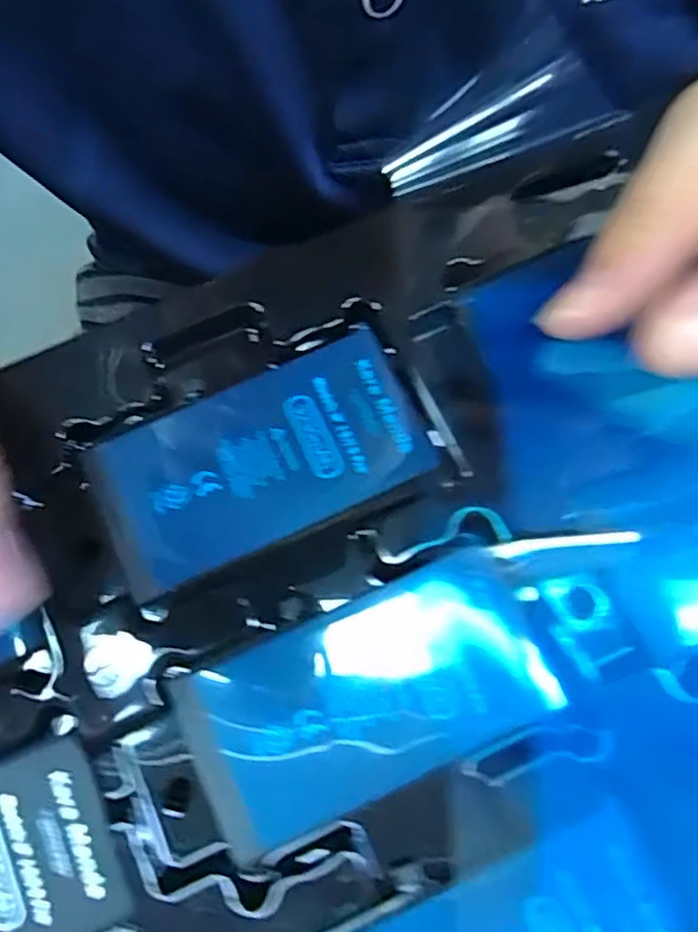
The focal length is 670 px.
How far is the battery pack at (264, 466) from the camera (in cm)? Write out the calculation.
Edge pixels: (107, 531), (408, 396)
Real size ≈ 8.5 cm
Apparent size = √((408 - 107)² + (531 - 396)²) = 330 px
Distance from the camera = focal length · real size / apparent size = 670 · 8.5 / 330 = 17.3 cm
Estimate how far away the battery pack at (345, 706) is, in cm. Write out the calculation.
Edge pixels: (198, 779), (527, 627)
Real size ≈ 8.5 cm
Apparent size = √((527 - 198)² + (779 - 627)²) = 362 px
Distance from the camera = focal length · real size / apparent size = 670 · 8.5 / 362 = 15.7 cm
